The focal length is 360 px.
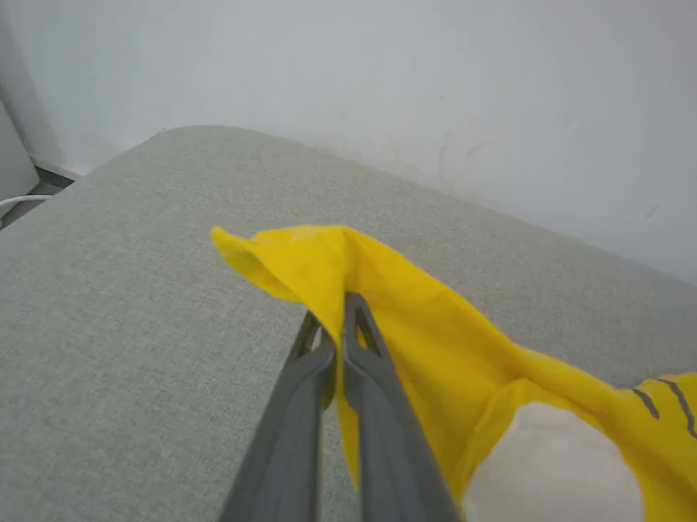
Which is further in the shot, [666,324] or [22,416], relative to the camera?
[666,324]

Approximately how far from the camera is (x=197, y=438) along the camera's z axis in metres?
0.16

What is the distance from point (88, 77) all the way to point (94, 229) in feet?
1.72

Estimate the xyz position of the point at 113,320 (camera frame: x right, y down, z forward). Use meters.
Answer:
(-0.130, 0.033, 0.197)

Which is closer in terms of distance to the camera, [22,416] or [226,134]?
[22,416]

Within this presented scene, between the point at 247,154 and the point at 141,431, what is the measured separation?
0.864 feet

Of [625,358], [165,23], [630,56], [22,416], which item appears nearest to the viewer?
[22,416]

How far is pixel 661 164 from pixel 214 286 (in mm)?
488

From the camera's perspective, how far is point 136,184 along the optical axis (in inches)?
11.54

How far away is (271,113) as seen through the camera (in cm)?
52.3

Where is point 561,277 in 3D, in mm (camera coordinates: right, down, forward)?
(172, 14, 290)

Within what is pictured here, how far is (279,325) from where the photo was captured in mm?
208

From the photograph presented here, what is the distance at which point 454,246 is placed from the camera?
29.2 centimetres

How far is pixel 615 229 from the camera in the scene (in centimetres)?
46.3

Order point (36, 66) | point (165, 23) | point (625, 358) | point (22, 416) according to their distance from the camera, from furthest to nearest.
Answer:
point (36, 66) → point (165, 23) → point (625, 358) → point (22, 416)

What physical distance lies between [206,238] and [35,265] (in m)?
0.10

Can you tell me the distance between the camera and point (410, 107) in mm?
451

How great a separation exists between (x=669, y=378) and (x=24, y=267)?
40.4 centimetres

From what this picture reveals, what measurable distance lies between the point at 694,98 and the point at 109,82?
802mm

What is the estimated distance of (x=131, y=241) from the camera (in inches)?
9.52

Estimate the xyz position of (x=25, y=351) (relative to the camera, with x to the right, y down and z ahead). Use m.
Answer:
(-0.167, 0.047, 0.181)

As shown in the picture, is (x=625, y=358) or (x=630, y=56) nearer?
(x=625, y=358)

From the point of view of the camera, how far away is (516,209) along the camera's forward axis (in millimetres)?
494
